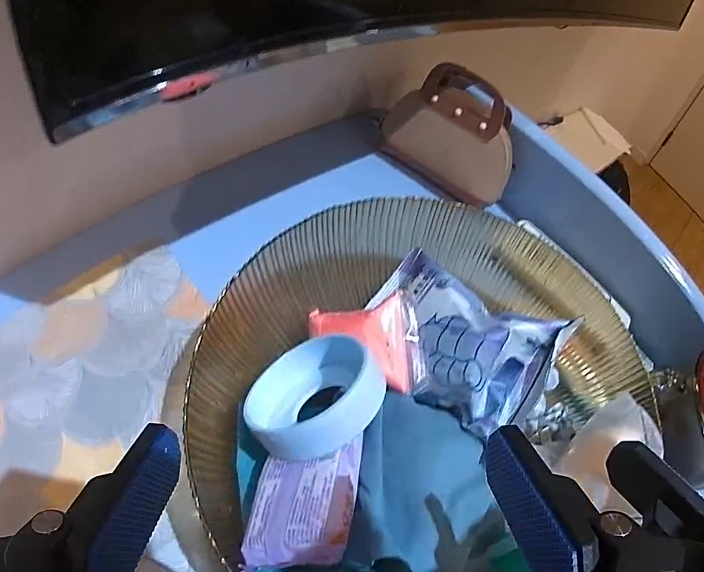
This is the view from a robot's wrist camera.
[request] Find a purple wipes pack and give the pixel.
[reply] [303, 501]
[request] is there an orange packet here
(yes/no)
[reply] yes
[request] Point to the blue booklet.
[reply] I'd need a view that shows the blue booklet, and this one doesn't.
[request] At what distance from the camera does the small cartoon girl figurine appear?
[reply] I don't see a small cartoon girl figurine.
